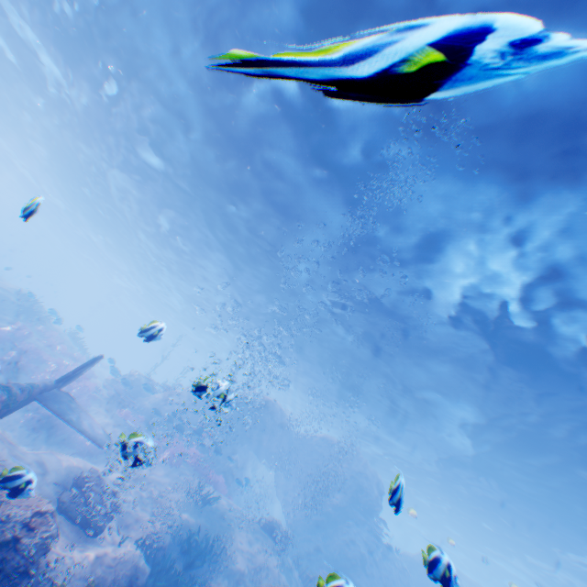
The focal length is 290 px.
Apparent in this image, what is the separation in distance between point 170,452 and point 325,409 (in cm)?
1918

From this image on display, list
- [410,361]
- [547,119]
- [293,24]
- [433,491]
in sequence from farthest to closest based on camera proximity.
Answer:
[433,491] → [410,361] → [293,24] → [547,119]

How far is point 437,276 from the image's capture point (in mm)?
10992

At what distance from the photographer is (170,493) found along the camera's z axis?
528 inches

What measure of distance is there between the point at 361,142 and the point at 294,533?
24.5 m

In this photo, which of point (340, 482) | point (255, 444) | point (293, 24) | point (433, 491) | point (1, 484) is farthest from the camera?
point (433, 491)

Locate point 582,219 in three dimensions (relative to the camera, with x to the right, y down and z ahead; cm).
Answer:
(714, -182, 724)

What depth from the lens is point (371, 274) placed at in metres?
13.0

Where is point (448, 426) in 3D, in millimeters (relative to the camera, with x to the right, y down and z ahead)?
(9577, 8213, 18188)

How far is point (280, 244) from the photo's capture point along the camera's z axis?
613 inches

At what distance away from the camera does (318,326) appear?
1939 centimetres

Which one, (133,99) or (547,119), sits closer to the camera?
(547,119)

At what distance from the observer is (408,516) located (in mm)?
43875

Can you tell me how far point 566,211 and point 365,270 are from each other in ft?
22.5

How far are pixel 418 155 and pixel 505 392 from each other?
1118 centimetres

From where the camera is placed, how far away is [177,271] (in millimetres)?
29062

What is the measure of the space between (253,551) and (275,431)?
10.2 metres

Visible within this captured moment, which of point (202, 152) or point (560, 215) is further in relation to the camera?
point (202, 152)

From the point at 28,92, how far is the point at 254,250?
2089 centimetres

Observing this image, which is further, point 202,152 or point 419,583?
point 419,583

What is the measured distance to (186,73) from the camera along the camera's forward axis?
11.5 metres

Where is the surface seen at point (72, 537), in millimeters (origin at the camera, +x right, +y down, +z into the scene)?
(-4988, 5506, 6637)

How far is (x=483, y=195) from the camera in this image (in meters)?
8.19
